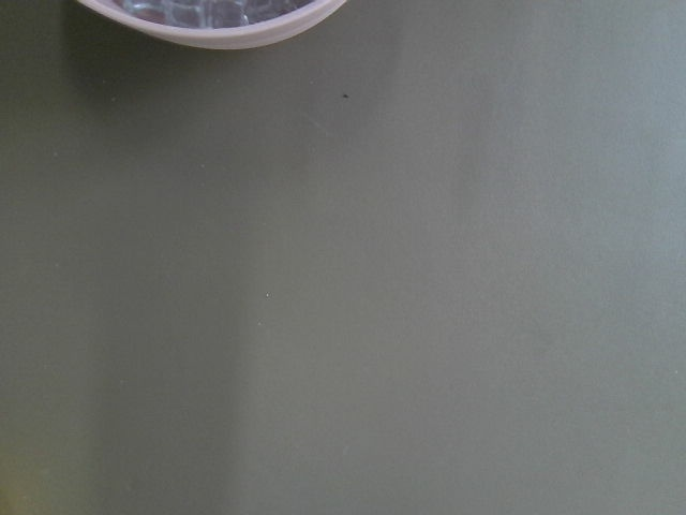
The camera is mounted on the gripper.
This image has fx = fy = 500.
### For this image, determine the depth of the surface at (334, 307). Answer in mm.
315 mm.

### Camera-to-surface at (59, 408) range (mm)?
315 mm.

### Checking: how far is the surface at (334, 307) from the surface at (59, 408) (mm)?
187 mm.

### At what distance from the camera does the surface at (482, 321) appear (mm)?
318 mm.

### Q: distance between the surface at (9, 160) and the surface at (286, 498) (mm)?
275 mm.

### what's the real distance the surface at (255, 205) to the surface at (482, 321)
Answer in mm.
162 mm.

### Estimate depth: the surface at (9, 160). Answer in mm.
302 mm.

### Quick one: depth of the surface at (92, 117) (mm)?
301 mm.

